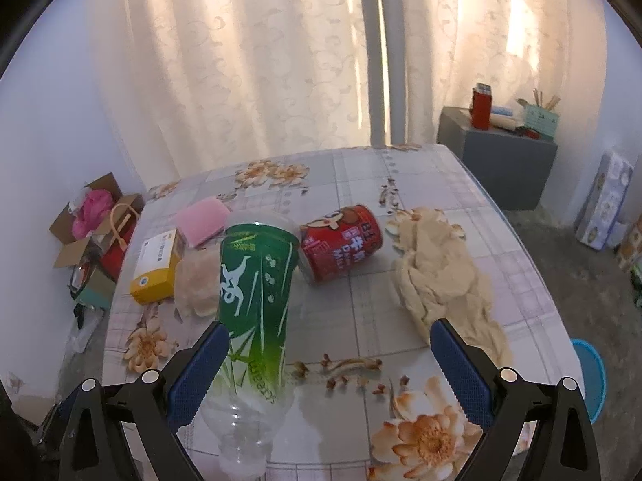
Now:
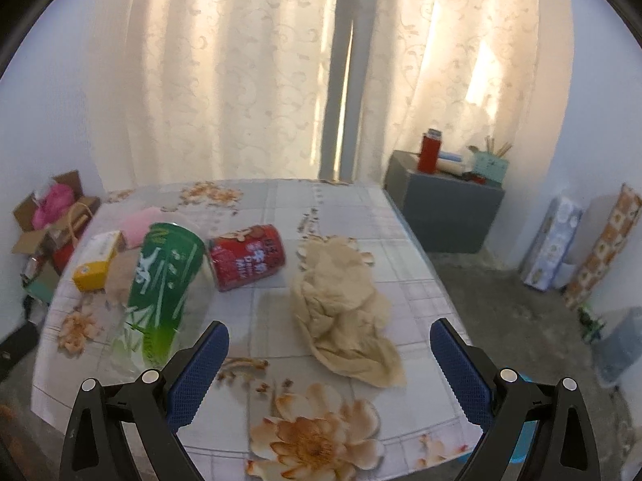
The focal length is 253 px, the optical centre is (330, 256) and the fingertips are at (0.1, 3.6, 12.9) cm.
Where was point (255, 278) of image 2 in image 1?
[351, 267]
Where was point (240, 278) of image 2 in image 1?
[337, 270]
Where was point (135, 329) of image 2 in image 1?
[236, 359]
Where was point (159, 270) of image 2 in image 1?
[254, 284]
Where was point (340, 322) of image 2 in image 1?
[449, 308]
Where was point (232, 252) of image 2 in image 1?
[327, 243]
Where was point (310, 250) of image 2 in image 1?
[402, 228]
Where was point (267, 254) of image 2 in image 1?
[365, 240]
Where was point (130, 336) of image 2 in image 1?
[233, 369]
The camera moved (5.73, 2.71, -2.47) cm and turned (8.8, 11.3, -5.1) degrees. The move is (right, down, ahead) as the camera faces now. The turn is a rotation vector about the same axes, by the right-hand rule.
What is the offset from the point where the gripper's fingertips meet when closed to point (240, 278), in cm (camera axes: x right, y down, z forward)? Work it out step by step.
Same point in image 1: (337, 270)
Lens distortion: too large to triangulate
Depth ≈ 27.5 cm
Right of the camera ≈ -10.3 cm
Down from the camera ≈ 2.5 cm
Offset = (right, down, depth) - fingertips = (-10.3, 2.5, 27.5) - (0.1, 3.6, 12.9) = (-10.4, -1.1, 14.6) cm
Is that point where the fingertips would close? no
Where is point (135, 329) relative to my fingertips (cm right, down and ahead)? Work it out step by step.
Same point in image 1: (236, 359)
Lens distortion: too large to triangulate
Depth ≈ 15.1 cm
Right of the camera ≈ -15.7 cm
Down from the camera ≈ 5.9 cm
Offset = (right, down, depth) - fingertips = (-15.7, 5.9, 15.1) - (0.1, 3.6, 12.9) = (-15.8, 2.3, 2.2) cm
Is that point where the fingertips would close? no
